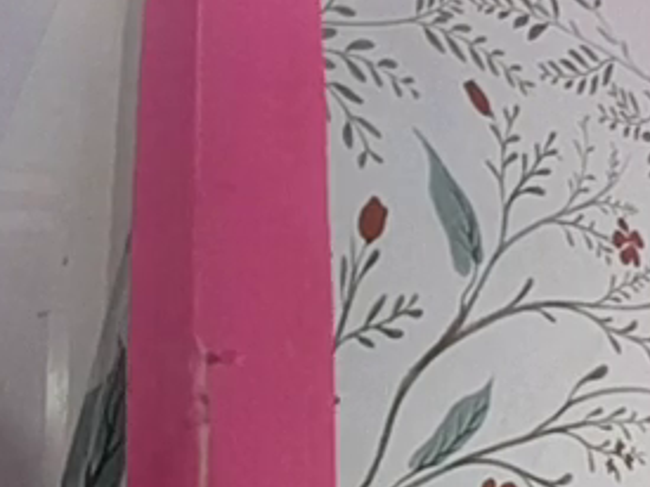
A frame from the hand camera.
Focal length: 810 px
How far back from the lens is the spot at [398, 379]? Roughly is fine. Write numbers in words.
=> sixteen centimetres
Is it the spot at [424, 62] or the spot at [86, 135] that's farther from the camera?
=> the spot at [424, 62]
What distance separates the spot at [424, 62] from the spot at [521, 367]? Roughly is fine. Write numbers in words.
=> seven centimetres
